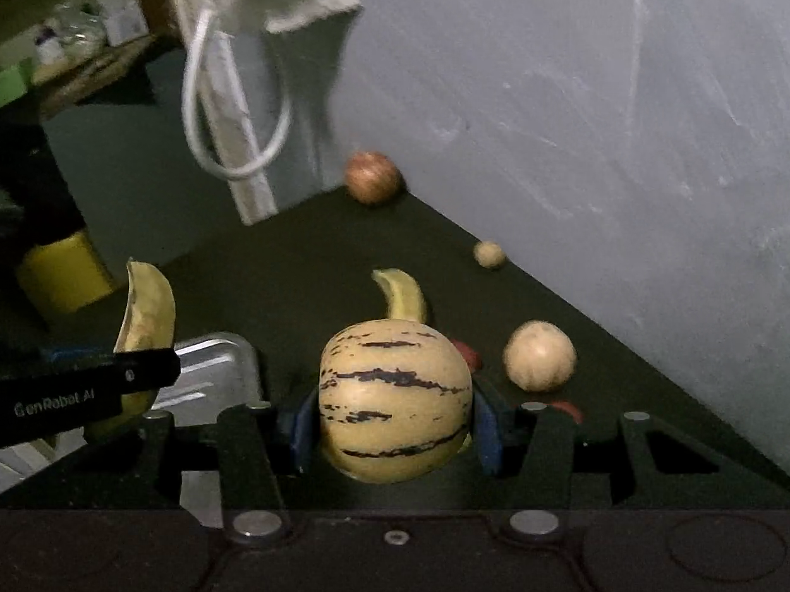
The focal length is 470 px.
Which half of the frame is the worse place to drop a tool that must not touch the small tan round fruit located at column 540, row 357, right or left?
right

With +z pointing forward from the camera, does the striped melon have the greater z coordinate compared with the banana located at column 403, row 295?
no

A list sorted from nearest to farthest from the camera puts the striped melon before the small tan round fruit located at column 540, row 357. Is that order wrong or correct?
correct

To drag the small tan round fruit located at column 540, row 357 away from the striped melon, should I pull it rightward in the picture?
yes

